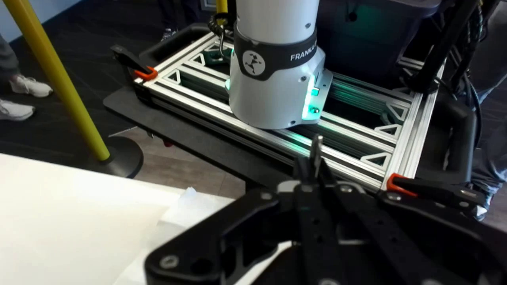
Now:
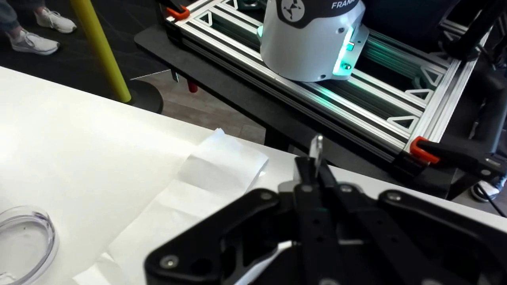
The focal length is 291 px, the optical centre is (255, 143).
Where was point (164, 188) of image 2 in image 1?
[134, 261]
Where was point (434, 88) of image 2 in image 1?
[401, 122]
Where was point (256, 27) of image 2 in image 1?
[224, 80]
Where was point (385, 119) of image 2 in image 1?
[359, 159]
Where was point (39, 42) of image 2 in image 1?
[14, 108]
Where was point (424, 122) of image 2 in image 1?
[397, 157]
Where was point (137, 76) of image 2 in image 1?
[116, 132]
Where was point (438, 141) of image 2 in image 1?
[413, 176]
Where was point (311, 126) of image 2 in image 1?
[287, 172]
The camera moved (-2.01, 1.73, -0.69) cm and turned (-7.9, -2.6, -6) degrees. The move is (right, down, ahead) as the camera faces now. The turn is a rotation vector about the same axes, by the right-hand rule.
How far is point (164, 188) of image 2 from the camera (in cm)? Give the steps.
Same point in image 1: (134, 261)
Lens distortion: small
Without the rotation = (134, 261) rotated by (7.9, 2.6, 6) degrees = (145, 203)
Shift in x = 145 - 164 = -19 px
Pixels from centre = 145 - 255 = -110 px
Depth = (focal length · move right - pixels from centre · move ahead) / shift = (291 · (-2.01) - (-110) · (-0.69)) / (-19) = (-584.91 - 75.9) / (-19) = -660.81 / (-19) = 34.8 cm
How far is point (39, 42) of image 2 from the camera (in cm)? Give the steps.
Same point in image 1: (14, 108)
Lens distortion: small
Without the rotation = (14, 108) rotated by (7.9, 2.6, 6) degrees = (35, 44)
Shift in x = 35 - 39 = -4 px, too small to triangulate
Estimated depth ≈ 172.3 cm
